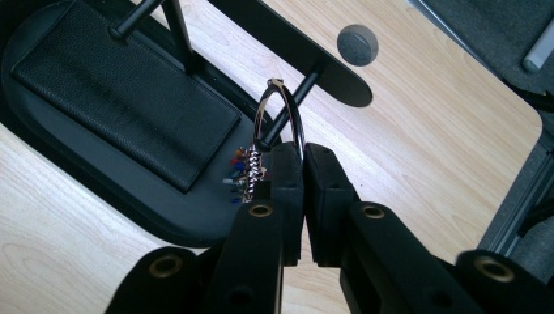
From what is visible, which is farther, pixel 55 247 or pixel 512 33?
pixel 512 33

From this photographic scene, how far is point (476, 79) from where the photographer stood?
34.2 cm

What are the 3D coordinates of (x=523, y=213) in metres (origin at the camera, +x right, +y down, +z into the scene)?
(0.884, 0.204, 1.010)

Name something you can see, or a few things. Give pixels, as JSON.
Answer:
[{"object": "key ring", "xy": [280, 113]}]

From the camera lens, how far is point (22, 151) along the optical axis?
0.864 feet

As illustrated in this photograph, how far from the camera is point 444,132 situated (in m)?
0.331

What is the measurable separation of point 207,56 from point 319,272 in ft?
0.838

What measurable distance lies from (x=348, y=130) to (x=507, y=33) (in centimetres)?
119.4

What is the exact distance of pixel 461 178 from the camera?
1.085 ft

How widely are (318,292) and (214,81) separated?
24.3 cm

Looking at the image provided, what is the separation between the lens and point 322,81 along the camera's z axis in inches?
5.04

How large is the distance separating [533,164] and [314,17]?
1172mm

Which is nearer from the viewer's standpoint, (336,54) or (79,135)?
(79,135)

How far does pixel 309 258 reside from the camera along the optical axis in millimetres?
297

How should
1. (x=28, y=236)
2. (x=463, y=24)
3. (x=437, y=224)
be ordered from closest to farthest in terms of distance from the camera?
(x=28, y=236), (x=437, y=224), (x=463, y=24)

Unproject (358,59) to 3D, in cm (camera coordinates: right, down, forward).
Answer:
(9.3, -11.0, 32.0)

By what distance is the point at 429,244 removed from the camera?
31.9cm

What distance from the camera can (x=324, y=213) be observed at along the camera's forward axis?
0.081 meters
